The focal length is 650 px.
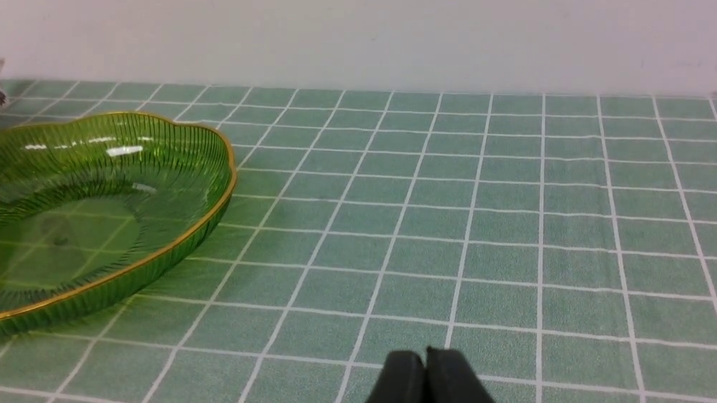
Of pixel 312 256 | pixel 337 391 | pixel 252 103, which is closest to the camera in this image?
pixel 337 391

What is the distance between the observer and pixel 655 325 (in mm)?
332

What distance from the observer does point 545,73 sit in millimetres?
586

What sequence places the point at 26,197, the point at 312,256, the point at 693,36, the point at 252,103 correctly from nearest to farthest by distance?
the point at 312,256 → the point at 26,197 → the point at 693,36 → the point at 252,103

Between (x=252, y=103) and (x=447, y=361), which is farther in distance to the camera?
(x=252, y=103)

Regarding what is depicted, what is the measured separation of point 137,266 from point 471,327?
0.608 feet

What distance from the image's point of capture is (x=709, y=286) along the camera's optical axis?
355 mm

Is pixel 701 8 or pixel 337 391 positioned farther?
pixel 701 8

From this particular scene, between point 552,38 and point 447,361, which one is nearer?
point 447,361

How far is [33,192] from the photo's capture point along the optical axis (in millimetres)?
499

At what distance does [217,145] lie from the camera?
48.2 centimetres

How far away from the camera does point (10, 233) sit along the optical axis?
46.0 centimetres

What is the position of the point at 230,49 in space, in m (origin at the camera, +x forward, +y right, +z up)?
(0.645, -0.123, 0.146)

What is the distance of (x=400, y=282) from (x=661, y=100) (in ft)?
1.110

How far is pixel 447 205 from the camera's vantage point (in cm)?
44.9

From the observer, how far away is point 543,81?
1.938 feet

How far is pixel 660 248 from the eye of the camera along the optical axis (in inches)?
15.27

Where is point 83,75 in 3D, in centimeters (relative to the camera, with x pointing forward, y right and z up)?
(70.2, -28.3, 13.0)

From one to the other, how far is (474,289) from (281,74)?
0.357m

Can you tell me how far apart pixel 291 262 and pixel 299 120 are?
0.211m

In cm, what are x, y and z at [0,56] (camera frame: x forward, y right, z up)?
(71.2, -37.2, 15.0)

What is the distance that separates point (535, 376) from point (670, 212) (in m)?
0.182

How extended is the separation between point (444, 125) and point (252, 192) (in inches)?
7.01
